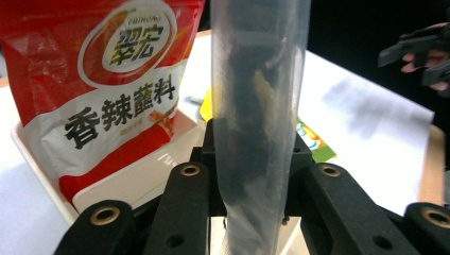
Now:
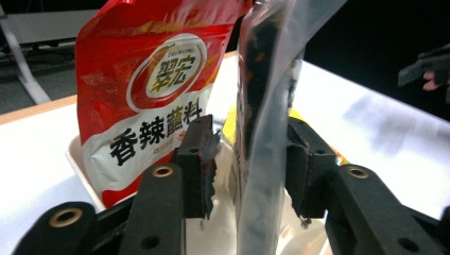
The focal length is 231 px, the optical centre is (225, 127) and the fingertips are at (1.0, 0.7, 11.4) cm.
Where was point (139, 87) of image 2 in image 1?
[94, 58]
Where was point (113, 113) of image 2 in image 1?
[62, 88]
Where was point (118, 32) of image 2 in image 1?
out of view
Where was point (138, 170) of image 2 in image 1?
[102, 153]
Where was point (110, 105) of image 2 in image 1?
[58, 79]
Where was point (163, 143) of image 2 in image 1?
[131, 124]
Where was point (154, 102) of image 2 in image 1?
[116, 77]
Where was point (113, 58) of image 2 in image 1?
[51, 21]
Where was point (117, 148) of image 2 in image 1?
[74, 129]
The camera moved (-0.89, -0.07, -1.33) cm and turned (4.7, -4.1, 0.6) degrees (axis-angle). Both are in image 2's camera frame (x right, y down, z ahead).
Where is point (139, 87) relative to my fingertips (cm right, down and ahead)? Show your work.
In image 1: (94, 58)
Lens distortion: small
Corrected for the turn = (94, 58) rotated by (-4.7, 4.1, -0.6) degrees = (117, 81)
Shift in x = 117 - 139 = -22 px
Pixels from centre = 117 - 225 = -108 px
Depth = (focal length * move right - pixels from centre * move ahead) / shift = (231 * (-0.89) - (-108) * (-1.33)) / (-22) = (-205.59 - 143.64) / (-22) = -349.23 / (-22) = 15.9 cm
Right of the camera = (x - centre x) * depth / focal length = (139 - 225) * 15.9 / 231 = -5.9 cm
Down from the camera = (y - centre y) * depth / focal length = (87 - 127) * 15.9 / 231 = -2.8 cm
From the fingertips = (right, down, depth) - fingertips = (-5.9, -2.8, 15.9) - (1.0, 0.7, 11.4) = (-6.9, -3.5, 4.5) cm
Between the fingers? no
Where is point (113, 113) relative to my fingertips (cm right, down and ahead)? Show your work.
In image 1: (62, 88)
Lens distortion: small
Corrected for the turn = (62, 88) rotated by (-4.7, 4.1, -0.6) degrees = (87, 110)
Shift in x = 87 - 113 = -26 px
Pixels from centre = 87 - 225 = -138 px
Depth = (focal length * move right - pixels from centre * move ahead) / shift = (231 * (-0.89) - (-138) * (-1.33)) / (-26) = (-205.59 - 183.54) / (-26) = -389.13 / (-26) = 15.0 cm
Right of the camera = (x - centre x) * depth / focal length = (113 - 225) * 15.0 / 231 = -7.3 cm
Down from the camera = (y - centre y) * depth / focal length = (113 - 127) * 15.0 / 231 = -0.9 cm
From the fingertips = (right, down, depth) - fingertips = (-7.3, -0.9, 15.0) - (1.0, 0.7, 11.4) = (-8.3, -1.6, 3.6) cm
Between the fingers? no
